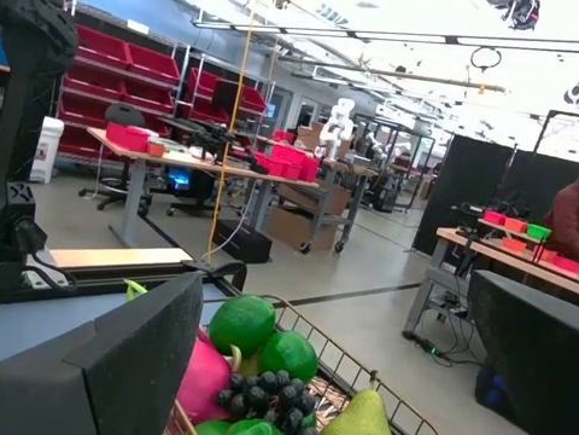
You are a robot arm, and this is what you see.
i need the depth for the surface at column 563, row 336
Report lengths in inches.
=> Roughly 2.8 in from the viewpoint.
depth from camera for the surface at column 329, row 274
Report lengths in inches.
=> Looks like 123.9 in.
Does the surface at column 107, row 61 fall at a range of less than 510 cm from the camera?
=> yep
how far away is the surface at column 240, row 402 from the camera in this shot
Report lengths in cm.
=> Approximately 38.3 cm.
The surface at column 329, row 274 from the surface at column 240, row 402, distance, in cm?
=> Around 280.4 cm.
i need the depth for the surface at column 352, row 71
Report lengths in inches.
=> It's 185.6 in away.
